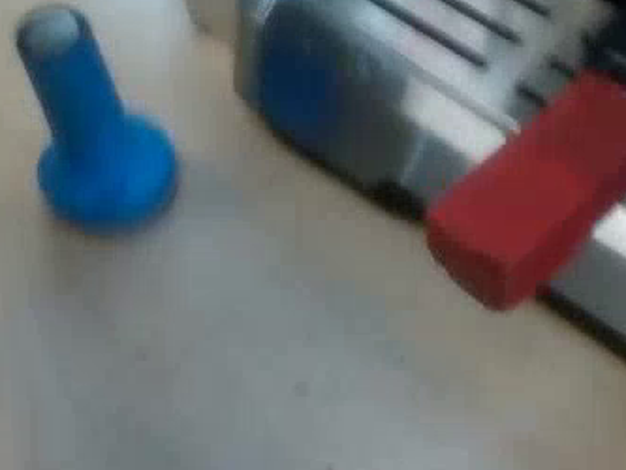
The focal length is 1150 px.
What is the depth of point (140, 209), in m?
0.408
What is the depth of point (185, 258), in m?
0.403
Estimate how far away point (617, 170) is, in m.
0.206
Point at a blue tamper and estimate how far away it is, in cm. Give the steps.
Pixel: (93, 136)
Opposite edges: (81, 12), (118, 231)
Span in the image = sqrt((118 - 81)**2 + (231 - 12)**2) = 222 px
Actual span ~ 7.5 cm
Depth = focal length * actual span / span in the image = 1150 * 7.5 / 222 = 38.9 cm
